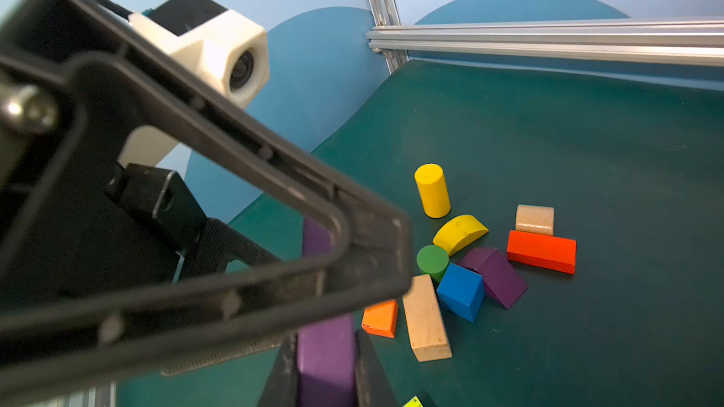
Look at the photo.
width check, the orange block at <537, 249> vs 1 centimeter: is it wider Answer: yes
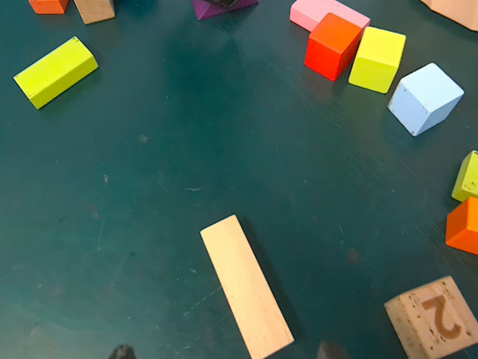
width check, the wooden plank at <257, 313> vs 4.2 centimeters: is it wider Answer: no
